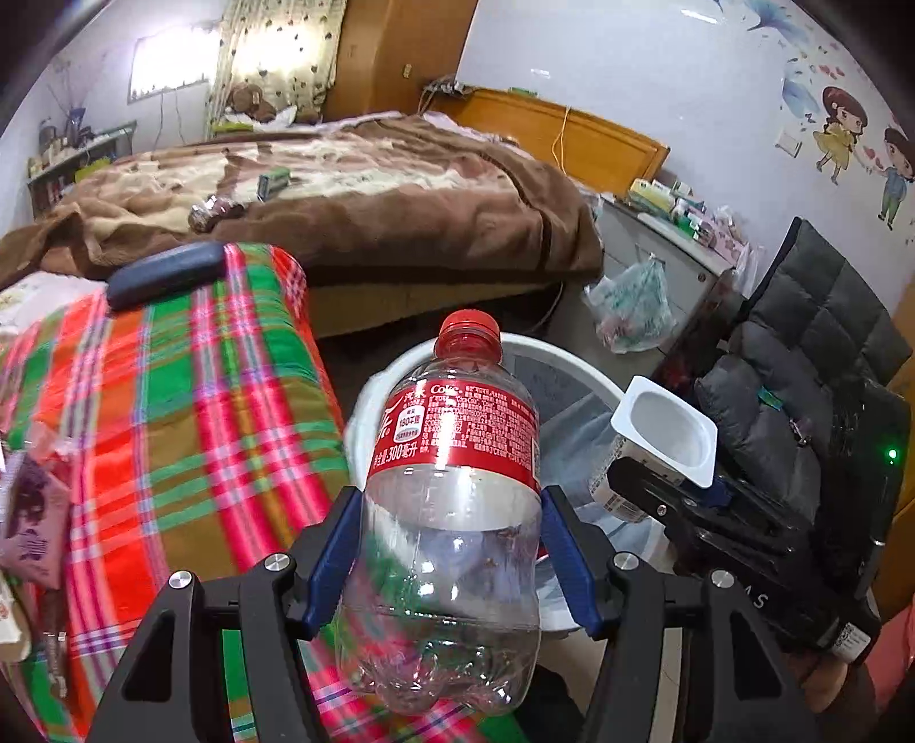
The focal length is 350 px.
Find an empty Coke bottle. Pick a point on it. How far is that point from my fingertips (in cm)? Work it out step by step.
Where the fingertips would meet: pixel (452, 493), depth ≈ 13.1 cm
Empty Coke bottle: pixel (451, 514), depth ≈ 9.3 cm
Forward = object depth − fingertip depth = 9.3 − 13.1 = -3.8 cm
Right of the fingertips ≈ 0.0 cm
Down from the fingertips ≈ -0.4 cm
Total distance = √(forward² + right² + down²) = √((-3.8)² + 0.0² + (-0.4)²) = 3.8 cm
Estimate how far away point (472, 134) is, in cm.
125.8
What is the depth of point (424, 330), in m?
0.849
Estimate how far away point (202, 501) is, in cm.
15.6
